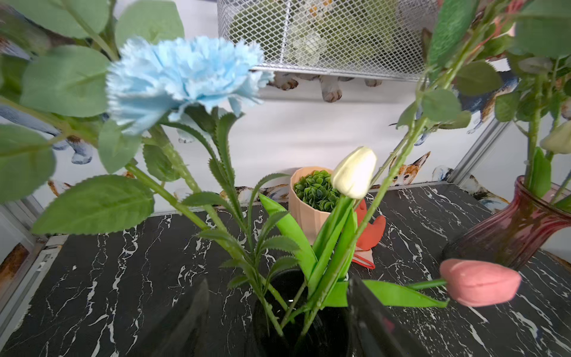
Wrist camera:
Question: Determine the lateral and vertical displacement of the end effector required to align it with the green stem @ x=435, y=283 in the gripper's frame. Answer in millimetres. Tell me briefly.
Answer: You'd move 132mm right and 65mm down.

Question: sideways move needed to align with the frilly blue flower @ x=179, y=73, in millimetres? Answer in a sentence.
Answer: In the left-right direction, the frilly blue flower @ x=179, y=73 is displaced from the claw by 38mm left.

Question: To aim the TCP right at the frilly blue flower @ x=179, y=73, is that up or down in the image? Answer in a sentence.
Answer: Judging by the wrist camera, the tool tip reaches alignment with the frilly blue flower @ x=179, y=73 by moving up.

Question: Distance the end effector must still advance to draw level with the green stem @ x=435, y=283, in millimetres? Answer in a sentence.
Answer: For the fingertips to be even with the green stem @ x=435, y=283, the arm must advance 49mm.

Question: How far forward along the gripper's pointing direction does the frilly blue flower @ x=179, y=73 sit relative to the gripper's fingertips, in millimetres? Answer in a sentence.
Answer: Moving straight along its axis, the tool tip reaches the level of the frilly blue flower @ x=179, y=73 after 21mm.

